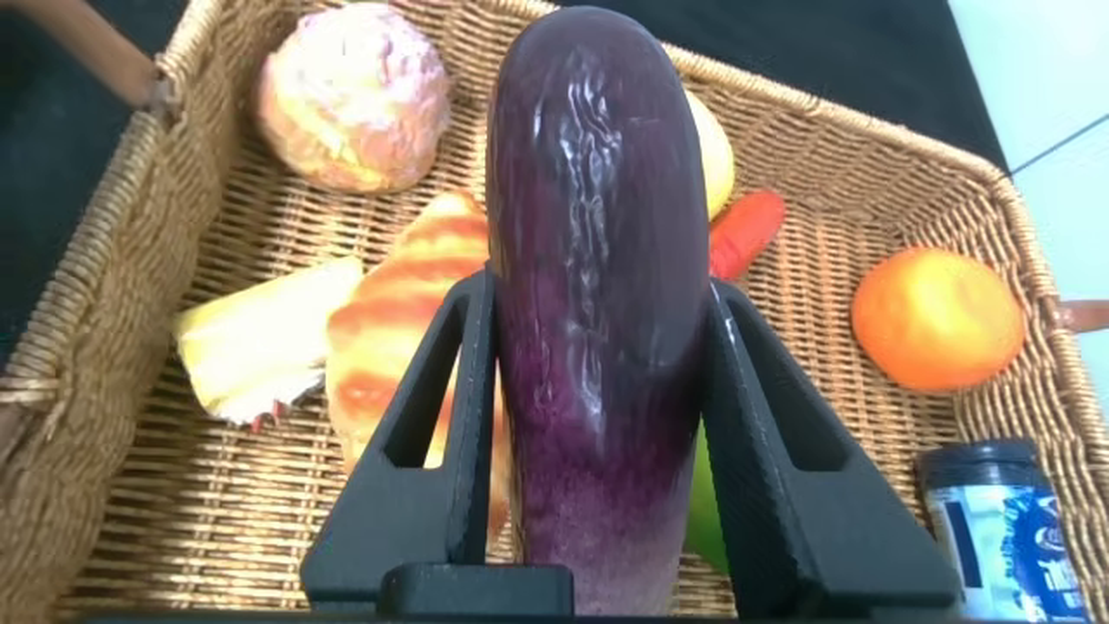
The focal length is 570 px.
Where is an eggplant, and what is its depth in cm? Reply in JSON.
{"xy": [595, 175], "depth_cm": 8.8}
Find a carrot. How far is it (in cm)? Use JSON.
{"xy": [745, 227], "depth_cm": 27.8}
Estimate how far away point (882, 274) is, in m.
0.29
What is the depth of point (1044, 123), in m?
0.42
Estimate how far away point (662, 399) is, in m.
0.10
